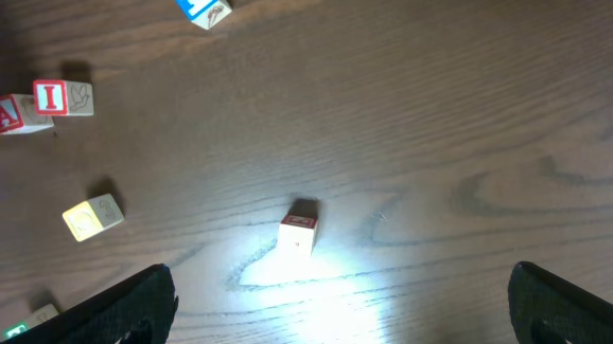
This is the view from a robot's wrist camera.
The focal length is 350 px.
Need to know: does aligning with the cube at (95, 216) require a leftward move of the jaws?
yes
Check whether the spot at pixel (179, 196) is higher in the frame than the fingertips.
Yes.
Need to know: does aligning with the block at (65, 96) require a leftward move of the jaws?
yes
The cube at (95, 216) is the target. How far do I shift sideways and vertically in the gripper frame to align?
Shift 21.8 cm to the left and 10.0 cm down.
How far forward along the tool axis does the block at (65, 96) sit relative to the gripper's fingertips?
Estimated 21.7 cm.
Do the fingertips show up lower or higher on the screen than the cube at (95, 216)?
In the shot, the fingertips appear lower than the cube at (95, 216).
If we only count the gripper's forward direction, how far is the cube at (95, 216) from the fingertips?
About 18.7 cm, forward only.
